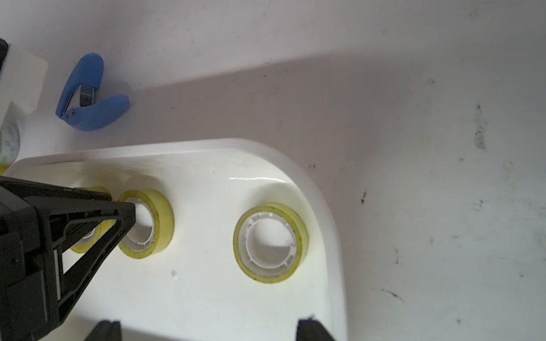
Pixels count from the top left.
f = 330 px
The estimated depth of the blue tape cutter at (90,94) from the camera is 25.5 centimeters.
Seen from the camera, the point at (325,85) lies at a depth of 21.2 centimeters.
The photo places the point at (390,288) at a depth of 20.4 centimeters.
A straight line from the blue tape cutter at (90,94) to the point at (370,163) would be 22.0 centimeters long.
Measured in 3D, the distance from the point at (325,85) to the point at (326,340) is 15.2 centimeters.
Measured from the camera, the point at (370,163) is 20.6 centimeters away.
